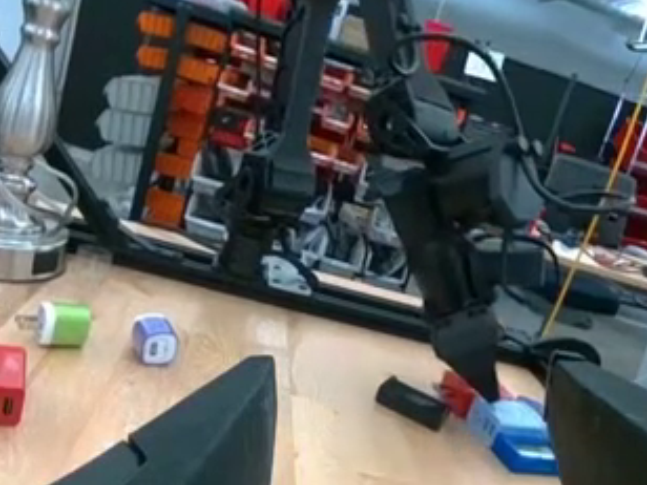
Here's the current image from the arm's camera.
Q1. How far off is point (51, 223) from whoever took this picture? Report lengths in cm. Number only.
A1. 64.3

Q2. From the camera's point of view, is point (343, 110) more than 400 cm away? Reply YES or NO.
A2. NO.

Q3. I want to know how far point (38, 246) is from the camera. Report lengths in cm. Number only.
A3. 60.8

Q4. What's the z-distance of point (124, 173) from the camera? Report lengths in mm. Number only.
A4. 2633

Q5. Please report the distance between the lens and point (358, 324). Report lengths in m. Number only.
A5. 0.746

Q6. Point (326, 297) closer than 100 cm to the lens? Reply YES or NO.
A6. YES.

